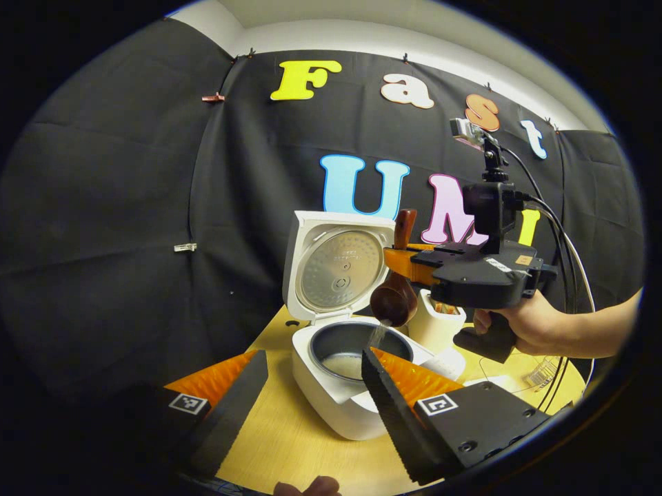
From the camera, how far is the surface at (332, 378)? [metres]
Around 0.310 m.

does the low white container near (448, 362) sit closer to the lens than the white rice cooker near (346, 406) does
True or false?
False.

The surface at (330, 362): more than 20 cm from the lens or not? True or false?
True.

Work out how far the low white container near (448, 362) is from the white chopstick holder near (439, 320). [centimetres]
Around 26.9 cm.

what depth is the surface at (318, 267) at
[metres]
Around 0.417 m.

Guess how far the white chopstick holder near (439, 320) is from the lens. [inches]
Around 20.9 in.

